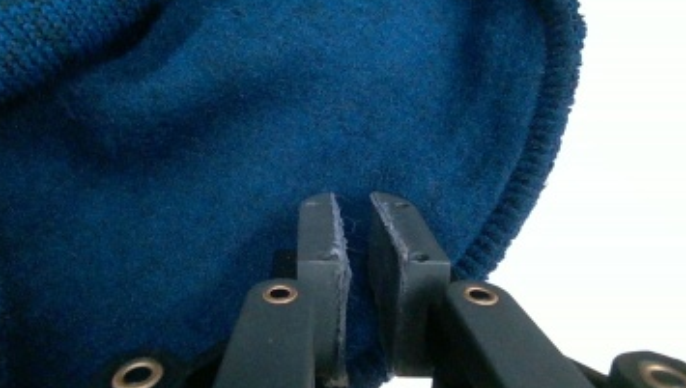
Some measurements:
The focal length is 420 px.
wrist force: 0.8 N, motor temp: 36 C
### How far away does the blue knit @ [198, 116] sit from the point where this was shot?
About 9.9 centimeters.

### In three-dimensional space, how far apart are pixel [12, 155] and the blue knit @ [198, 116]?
About 4.4 centimeters.

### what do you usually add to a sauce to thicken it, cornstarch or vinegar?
Cornstarch

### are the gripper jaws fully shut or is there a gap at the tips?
There's a gap between the jaw tips.

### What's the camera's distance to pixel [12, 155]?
About 9.2 centimeters.

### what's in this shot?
Two dark gripper jaws are up against a blue fabric item with a stitched edge, on a bright white background.

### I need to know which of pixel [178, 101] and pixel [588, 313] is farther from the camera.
Pixel [588, 313].

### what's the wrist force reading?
The wrist force reads 0.8 N.

